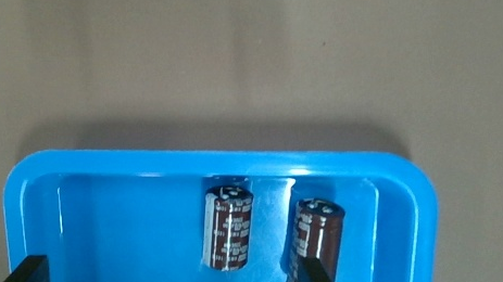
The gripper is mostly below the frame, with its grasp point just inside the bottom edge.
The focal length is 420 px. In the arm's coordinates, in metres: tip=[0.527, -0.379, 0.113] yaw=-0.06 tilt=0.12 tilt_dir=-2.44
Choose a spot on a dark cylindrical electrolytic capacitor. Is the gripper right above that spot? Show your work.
Dark cylindrical electrolytic capacitor: at (229, 203)
Going straight down, the gripper lands at: (199, 183)
Offset right in the picture: about 0.020 m
Offset up in the picture: about -0.003 m
Picture right, in the arm's axes = (cos(yaw), sin(yaw)) = (cos(-0.06), sin(-0.06)) = (0.998, -0.060)
Picture up, in the arm's axes = (-sin(yaw), cos(yaw)) = (0.060, 0.998)
Move = offset right * picture right + offset up * picture up = 0.020 * (0.998, -0.060) + (-0.003) * (0.060, 0.998) = (0.020, -0.004) m
New position = tip + move = (0.527, -0.379) + (0.020, -0.004) = (0.547, -0.383) m
Distance to move = sqrt(0.020^2 + (-0.004)^2) = 0.02040 m
Lined up (within 0.02 m)? 0.02040 >= 0.02, so no
